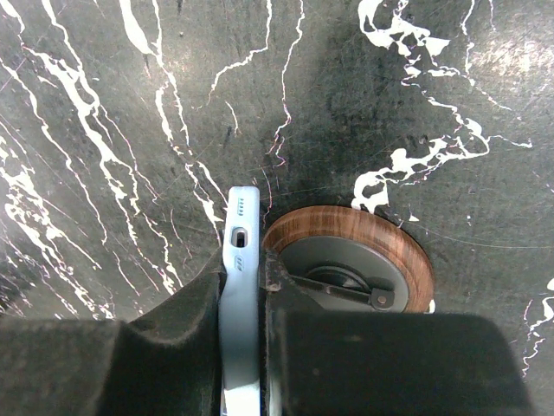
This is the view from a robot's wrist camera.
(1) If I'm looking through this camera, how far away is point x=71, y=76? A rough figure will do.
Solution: Somewhere near 19 centimeters.
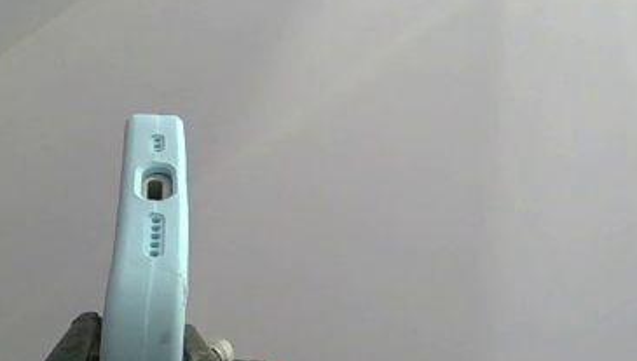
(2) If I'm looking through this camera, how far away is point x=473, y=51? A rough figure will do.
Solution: Somewhere near 78 centimeters.
